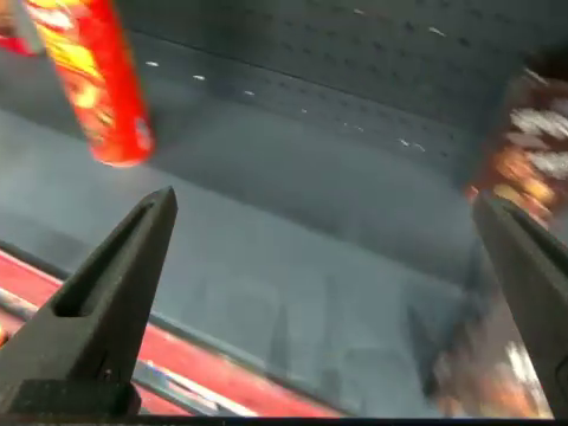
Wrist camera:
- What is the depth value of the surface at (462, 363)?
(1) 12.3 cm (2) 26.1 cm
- 2
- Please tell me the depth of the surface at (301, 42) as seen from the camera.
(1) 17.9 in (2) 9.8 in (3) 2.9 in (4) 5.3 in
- 1
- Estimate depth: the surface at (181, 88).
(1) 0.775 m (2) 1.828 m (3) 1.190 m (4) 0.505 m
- 4
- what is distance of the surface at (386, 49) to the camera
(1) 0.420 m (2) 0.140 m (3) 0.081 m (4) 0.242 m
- 1
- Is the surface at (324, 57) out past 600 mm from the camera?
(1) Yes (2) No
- 2
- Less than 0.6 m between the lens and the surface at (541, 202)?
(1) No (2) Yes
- 2
